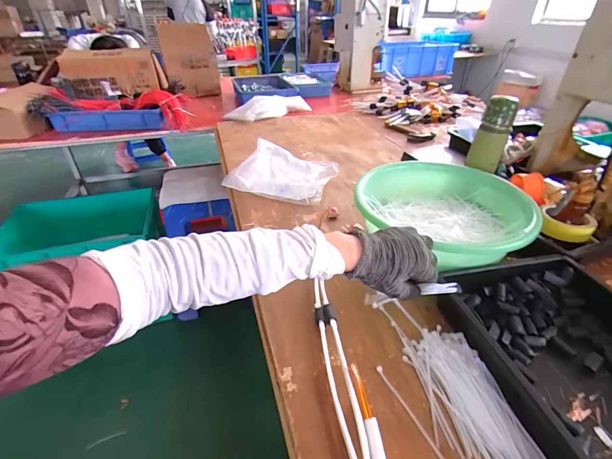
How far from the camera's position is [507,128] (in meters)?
0.676

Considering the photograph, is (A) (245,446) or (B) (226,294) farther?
(A) (245,446)

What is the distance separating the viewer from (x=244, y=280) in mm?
337

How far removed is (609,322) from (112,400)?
1336mm

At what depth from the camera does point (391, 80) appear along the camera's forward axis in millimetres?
1561

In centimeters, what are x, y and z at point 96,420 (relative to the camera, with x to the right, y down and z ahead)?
(-67.0, 61.0, 102.6)

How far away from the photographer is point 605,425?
1.224ft

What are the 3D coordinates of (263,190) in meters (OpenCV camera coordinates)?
(-0.106, -0.097, 0.800)

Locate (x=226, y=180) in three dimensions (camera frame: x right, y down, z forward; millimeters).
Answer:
(-190, -118, 768)

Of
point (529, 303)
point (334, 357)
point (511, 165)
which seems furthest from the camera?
point (511, 165)

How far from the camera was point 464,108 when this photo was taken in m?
1.352

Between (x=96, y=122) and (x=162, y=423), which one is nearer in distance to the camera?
(x=162, y=423)

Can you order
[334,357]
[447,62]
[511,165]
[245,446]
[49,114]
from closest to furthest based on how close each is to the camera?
[334,357]
[511,165]
[245,446]
[49,114]
[447,62]

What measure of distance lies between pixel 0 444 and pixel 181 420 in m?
0.472

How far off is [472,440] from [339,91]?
1750mm

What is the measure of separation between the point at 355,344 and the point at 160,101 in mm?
1186

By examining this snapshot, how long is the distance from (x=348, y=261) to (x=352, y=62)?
173.0 cm

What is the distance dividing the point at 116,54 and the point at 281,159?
1.139 meters

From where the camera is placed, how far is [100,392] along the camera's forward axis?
1092mm

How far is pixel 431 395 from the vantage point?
40.2cm

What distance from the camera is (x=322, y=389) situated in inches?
16.13

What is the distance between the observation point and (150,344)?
4.149 feet

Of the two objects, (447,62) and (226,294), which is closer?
(226,294)
